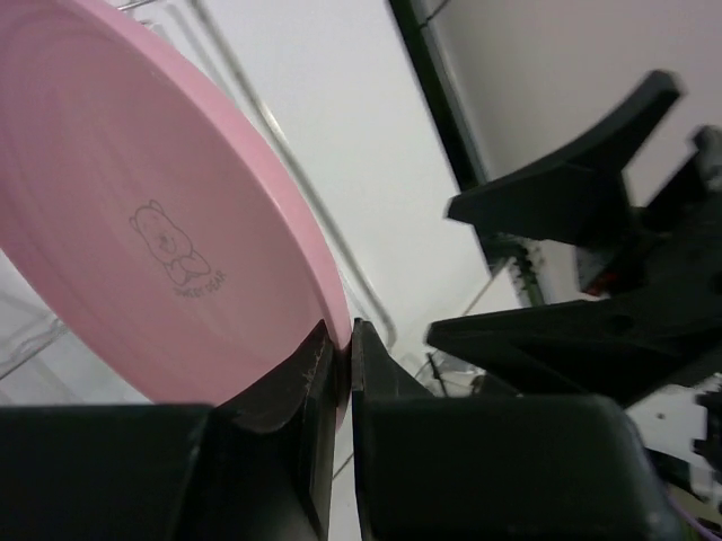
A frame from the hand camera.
### Measure how far the surface at column 202, row 232 and the surface at column 548, row 353 are from each other.
14.6 cm.

### How far is the surface at column 548, row 353 from where the picture was taken?
18.2 cm.

### From where this photo was taken, how far away is the surface at column 339, row 166?
59.0 cm.

### how far apart the surface at column 281, row 481 and the surface at column 339, row 166
56.1 cm.

### Distance of the surface at column 202, row 232 from camera < 7 cm?
No.

### Which is farther from the spot the photo was taken from, the surface at column 220, row 273 or the surface at column 621, row 64?
The surface at column 621, row 64.

### Of the surface at column 281, row 481 and the surface at column 257, row 318, which sits deeper in the scene?
The surface at column 257, row 318.

